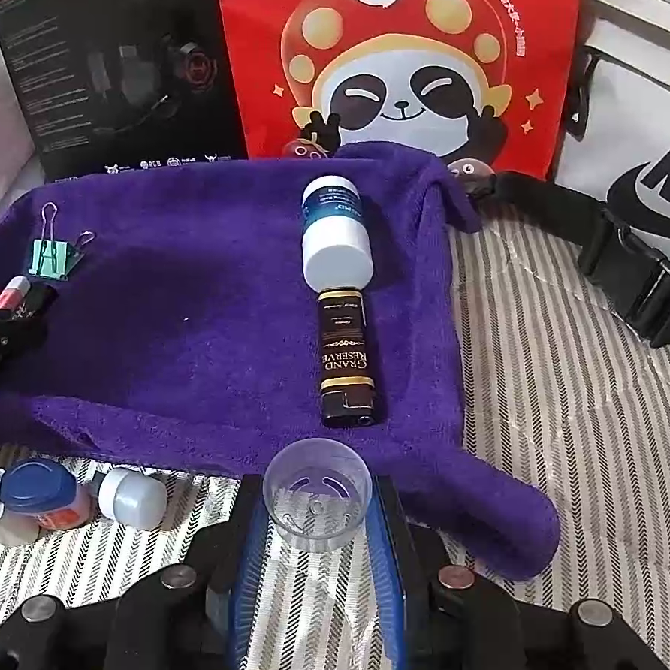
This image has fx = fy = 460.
> Which thirds line could the small white-capped container @ [129, 496] reach without crossing the centre of the frame: right or left?
Left.
> If the two vertical halves of the frame changed places, would the small white-capped container @ [129, 496] be found to the right of the centre line?
Yes.
> If you cut the photo in half but wanted to keep the part of the purple towel @ [176, 354], which half would you throw away, left or right?
Right.
